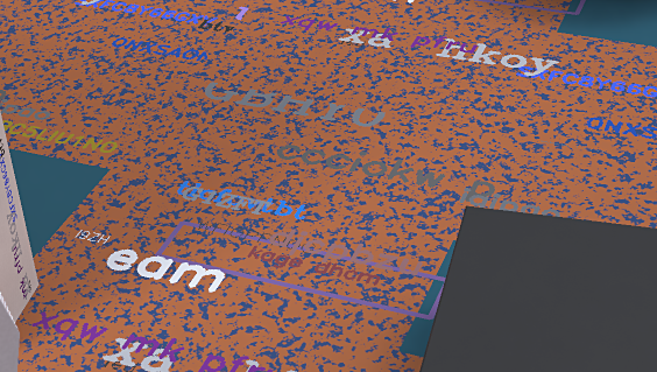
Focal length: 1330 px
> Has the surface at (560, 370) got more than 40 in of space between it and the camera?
no
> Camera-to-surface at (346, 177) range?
Roughly 26.0 in from the viewpoint.
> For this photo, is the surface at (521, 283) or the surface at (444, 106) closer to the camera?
The surface at (521, 283), I think.
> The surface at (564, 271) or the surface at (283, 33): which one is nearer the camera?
The closer one is the surface at (564, 271).
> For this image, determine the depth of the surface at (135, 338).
Approximately 22.5 in.
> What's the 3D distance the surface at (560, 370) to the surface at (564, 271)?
Estimated: 2.2 in.
